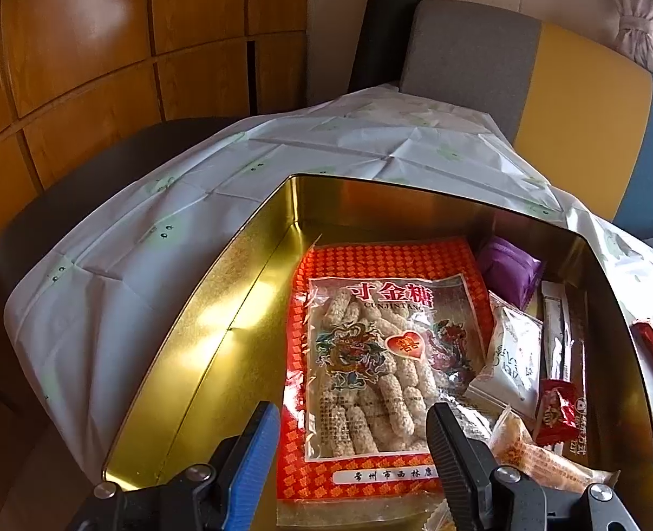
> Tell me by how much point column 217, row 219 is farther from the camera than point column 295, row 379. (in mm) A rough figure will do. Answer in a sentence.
Relative to the camera, point column 217, row 219 is deeper than point column 295, row 379 by 146 millimetres.
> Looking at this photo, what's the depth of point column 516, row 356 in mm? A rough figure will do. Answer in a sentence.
In this image, the depth of point column 516, row 356 is roughly 174 millimetres.
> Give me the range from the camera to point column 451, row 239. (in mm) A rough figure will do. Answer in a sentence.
The camera is separated from point column 451, row 239 by 271 millimetres.
